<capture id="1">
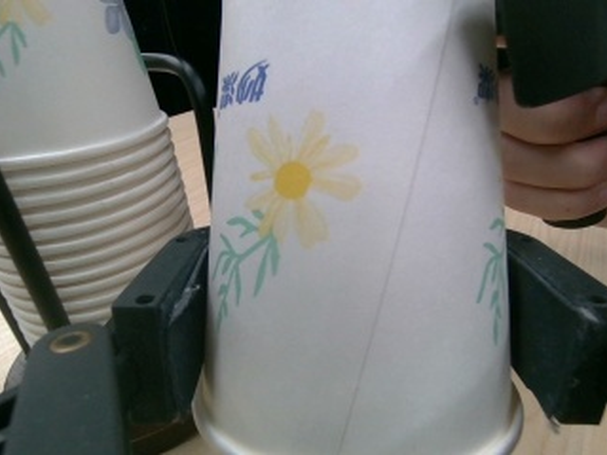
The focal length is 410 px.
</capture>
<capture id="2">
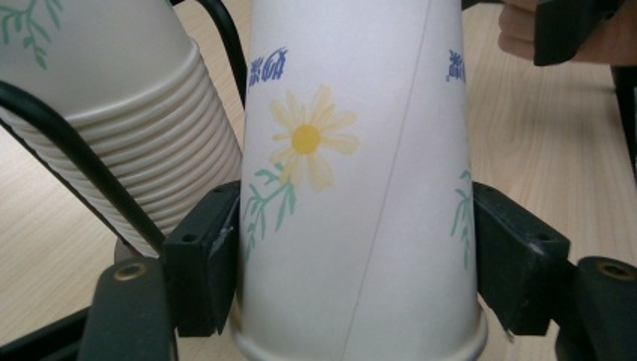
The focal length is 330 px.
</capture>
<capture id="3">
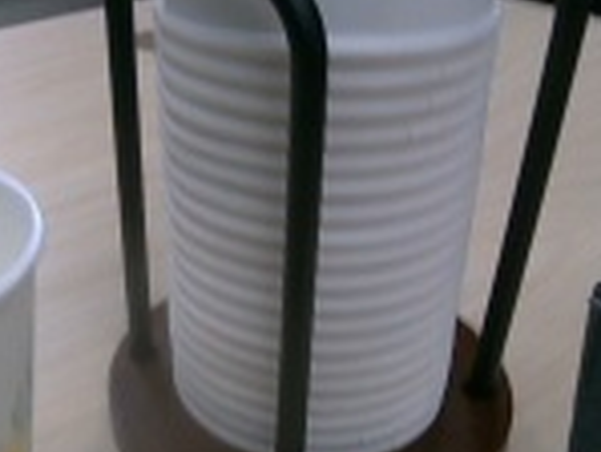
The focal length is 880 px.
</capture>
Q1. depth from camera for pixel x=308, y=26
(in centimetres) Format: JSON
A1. {"result_cm": 14.7}

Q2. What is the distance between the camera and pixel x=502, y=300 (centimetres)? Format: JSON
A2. {"result_cm": 22.0}

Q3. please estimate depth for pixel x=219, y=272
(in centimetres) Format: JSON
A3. {"result_cm": 19.1}

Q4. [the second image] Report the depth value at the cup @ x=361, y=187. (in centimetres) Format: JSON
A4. {"result_cm": 5.6}

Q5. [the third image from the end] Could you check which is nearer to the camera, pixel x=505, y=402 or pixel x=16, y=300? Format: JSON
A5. {"result": "pixel x=505, y=402"}

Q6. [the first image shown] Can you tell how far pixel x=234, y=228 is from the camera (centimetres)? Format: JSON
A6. {"result_cm": 6.3}

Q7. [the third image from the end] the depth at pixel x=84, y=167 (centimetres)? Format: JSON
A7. {"result_cm": 12.0}

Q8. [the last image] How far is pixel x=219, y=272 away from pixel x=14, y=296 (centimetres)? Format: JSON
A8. {"result_cm": 5.6}

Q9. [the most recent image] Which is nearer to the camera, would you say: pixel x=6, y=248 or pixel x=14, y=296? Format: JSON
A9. {"result": "pixel x=14, y=296"}

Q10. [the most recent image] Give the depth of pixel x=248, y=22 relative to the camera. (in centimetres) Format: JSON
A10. {"result_cm": 16.3}

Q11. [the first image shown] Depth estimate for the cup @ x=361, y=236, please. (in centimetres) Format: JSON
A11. {"result_cm": 5.6}

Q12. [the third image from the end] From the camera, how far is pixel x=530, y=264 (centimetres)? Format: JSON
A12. {"result_cm": 6.9}

